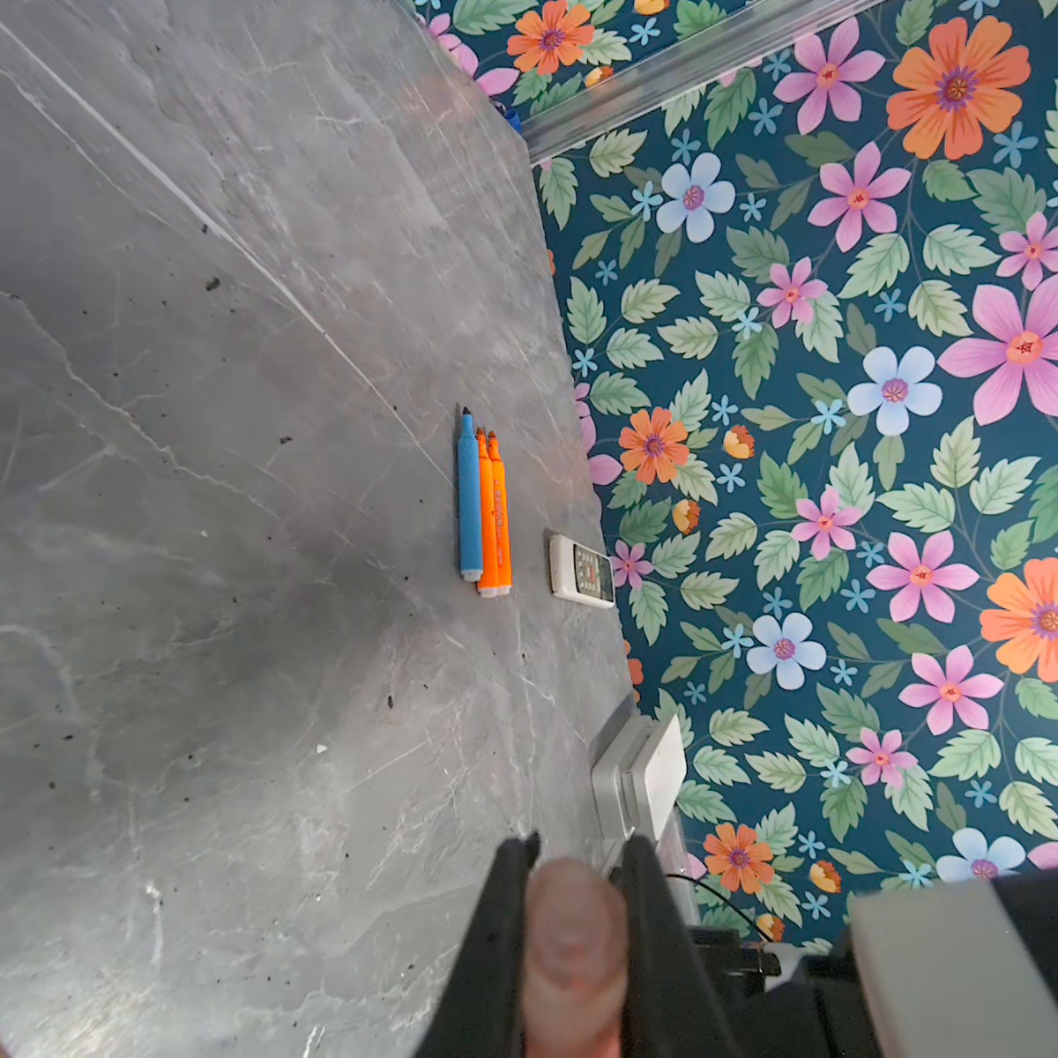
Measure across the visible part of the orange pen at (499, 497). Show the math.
Physical size ≈ 12.1 cm
Edge pixels: (495, 434), (506, 594)
Size in the image = √((506 − 495)² + (594 − 434)²) = 160 px
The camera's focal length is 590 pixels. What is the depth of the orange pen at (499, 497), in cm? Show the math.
Depth = focal length × physical size / size in the image = 590 × 12.1 / 160 = 44.6 cm
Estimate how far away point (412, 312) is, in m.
0.413
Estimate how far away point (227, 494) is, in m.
0.261
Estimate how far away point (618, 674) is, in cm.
66.6
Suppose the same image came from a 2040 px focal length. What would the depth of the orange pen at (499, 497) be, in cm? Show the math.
Depth = focal length × physical size / size in the image = 2040 × 12.1 / 160 = 154.3 cm
